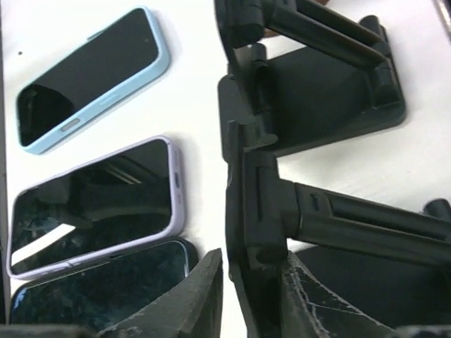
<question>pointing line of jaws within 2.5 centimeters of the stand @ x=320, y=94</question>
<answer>nope</answer>
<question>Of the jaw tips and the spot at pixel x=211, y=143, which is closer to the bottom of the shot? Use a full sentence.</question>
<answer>The jaw tips are nearer the bottom of the shot than the spot at pixel x=211, y=143.</answer>
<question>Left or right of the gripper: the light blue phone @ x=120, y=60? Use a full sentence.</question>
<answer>To reach the light blue phone @ x=120, y=60, the hand has to go left.</answer>
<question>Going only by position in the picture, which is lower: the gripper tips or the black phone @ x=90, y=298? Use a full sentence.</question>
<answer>The black phone @ x=90, y=298 is lower in the picture.</answer>
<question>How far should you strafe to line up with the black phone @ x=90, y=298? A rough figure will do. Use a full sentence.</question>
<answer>The sideways correction needed to align the end effector with the black phone @ x=90, y=298 is 11 centimeters to the left.</answer>
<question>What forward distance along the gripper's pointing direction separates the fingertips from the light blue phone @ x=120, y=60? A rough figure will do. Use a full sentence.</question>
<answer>The remaining forward travel before the fingers are even with the light blue phone @ x=120, y=60 is 21 centimeters.</answer>
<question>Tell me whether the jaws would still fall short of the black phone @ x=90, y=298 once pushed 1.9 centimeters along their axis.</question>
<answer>yep</answer>
